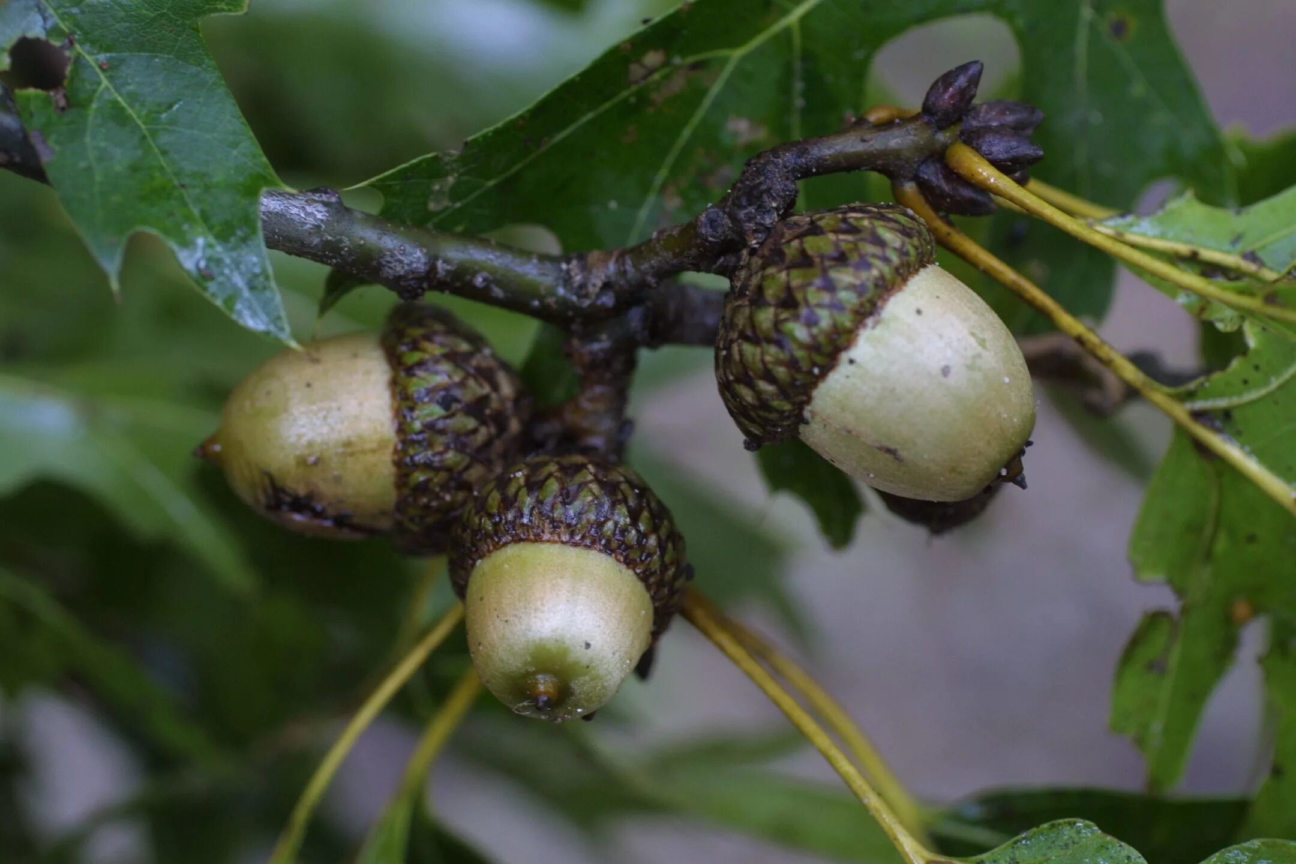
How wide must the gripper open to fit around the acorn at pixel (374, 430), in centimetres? 1.7
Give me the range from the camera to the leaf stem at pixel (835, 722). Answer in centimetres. 14.6
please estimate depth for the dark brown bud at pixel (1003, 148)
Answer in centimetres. 12.6
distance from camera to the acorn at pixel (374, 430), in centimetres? 13.2
